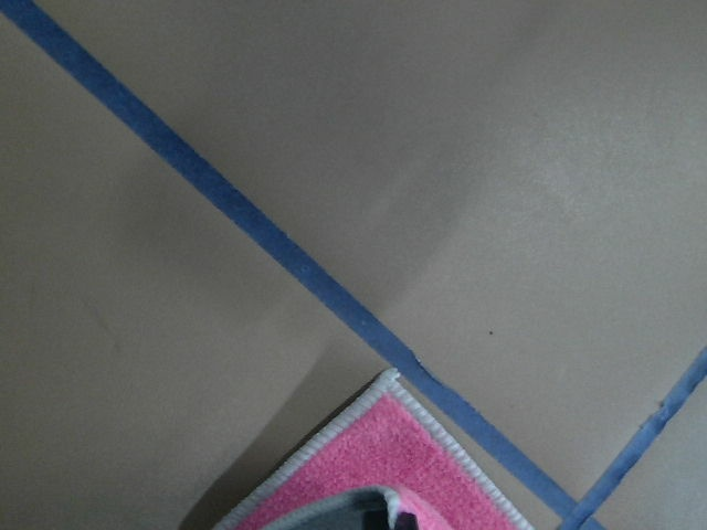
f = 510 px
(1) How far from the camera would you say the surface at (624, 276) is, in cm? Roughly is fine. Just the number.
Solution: 22
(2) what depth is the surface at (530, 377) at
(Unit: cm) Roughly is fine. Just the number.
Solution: 22
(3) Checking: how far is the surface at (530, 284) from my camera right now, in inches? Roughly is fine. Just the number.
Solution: 8
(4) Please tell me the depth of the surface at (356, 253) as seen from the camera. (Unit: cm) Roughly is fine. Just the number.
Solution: 20
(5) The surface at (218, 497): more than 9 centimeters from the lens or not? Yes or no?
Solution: Yes.
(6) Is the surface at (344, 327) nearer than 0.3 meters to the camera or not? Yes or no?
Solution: Yes.
